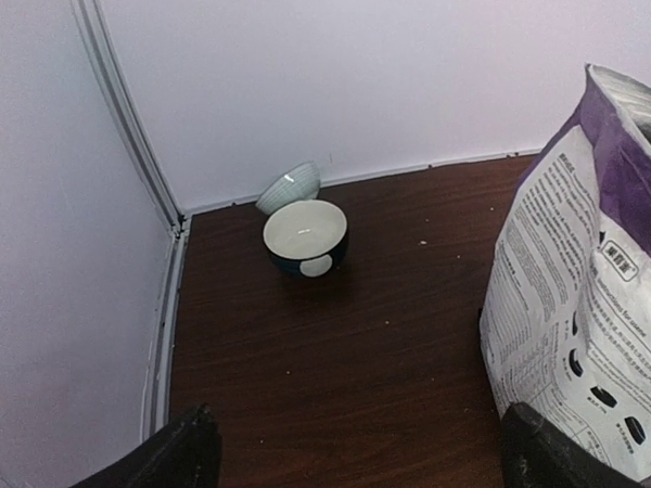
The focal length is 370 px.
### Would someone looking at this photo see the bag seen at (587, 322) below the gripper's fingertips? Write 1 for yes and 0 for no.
0

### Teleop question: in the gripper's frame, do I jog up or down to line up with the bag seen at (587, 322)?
down

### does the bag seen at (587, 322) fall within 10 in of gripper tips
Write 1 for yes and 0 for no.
1

